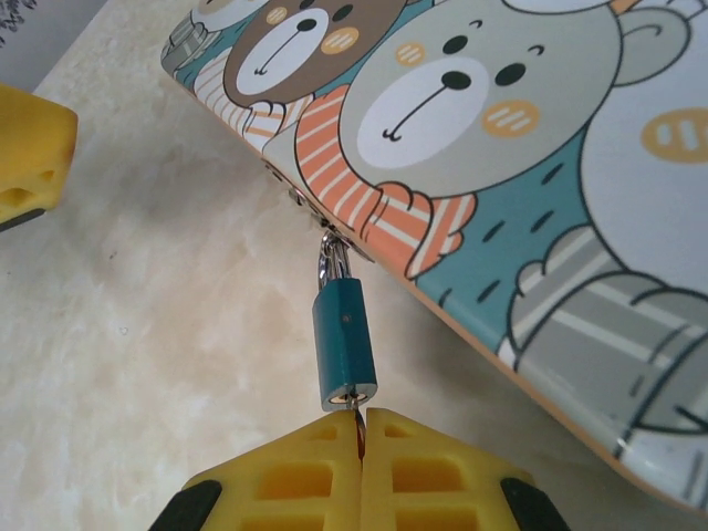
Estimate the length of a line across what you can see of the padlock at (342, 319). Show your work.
Actual span ≈ 1.2 cm
Endpoints: (314, 322), (366, 317)
Span in the image = √((366 − 314)² + (322 − 317)²) = 52 px
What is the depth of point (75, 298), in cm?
24.4
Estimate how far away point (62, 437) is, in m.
0.196
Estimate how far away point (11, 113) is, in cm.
12.6
